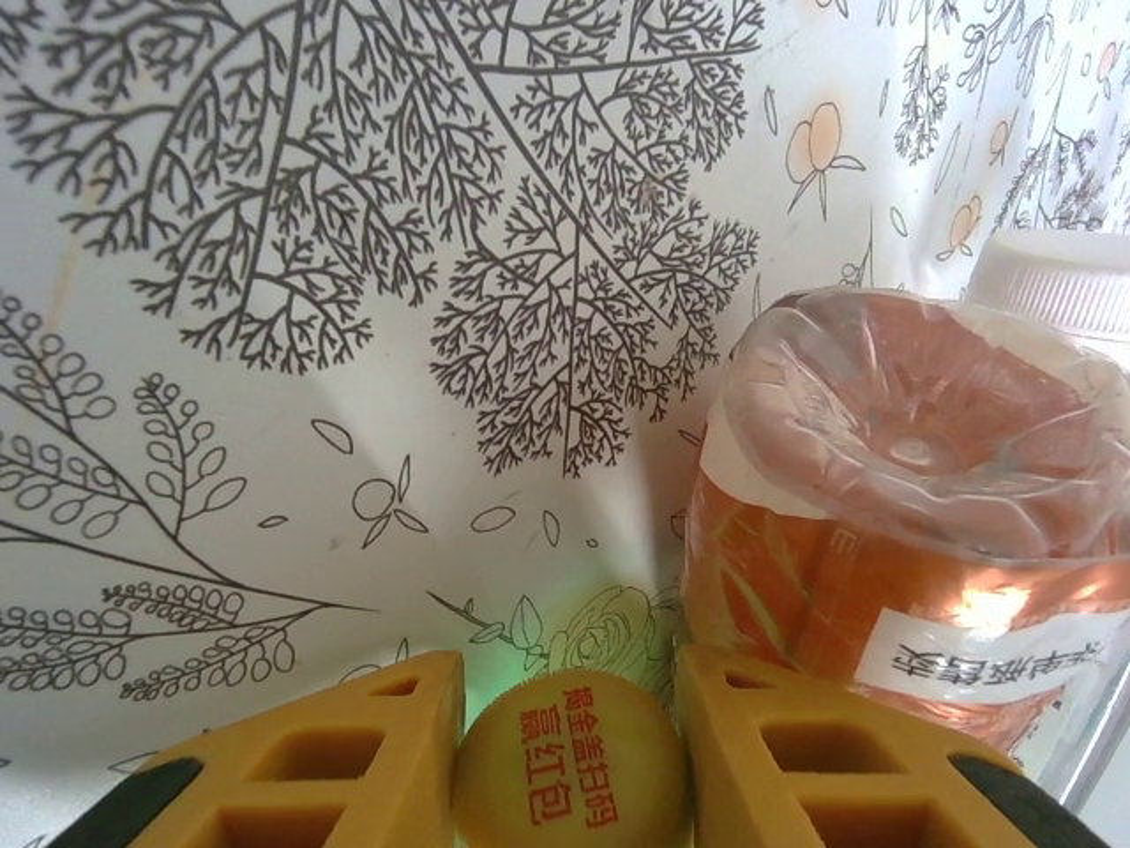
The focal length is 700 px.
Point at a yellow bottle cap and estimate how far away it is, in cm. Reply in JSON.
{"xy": [565, 764], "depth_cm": 7.6}
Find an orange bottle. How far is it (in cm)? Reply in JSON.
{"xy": [901, 513], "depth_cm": 7.4}
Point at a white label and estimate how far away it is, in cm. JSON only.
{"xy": [989, 658], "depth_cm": 7.5}
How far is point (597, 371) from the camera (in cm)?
10.3
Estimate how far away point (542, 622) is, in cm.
11.8
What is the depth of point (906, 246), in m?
0.148
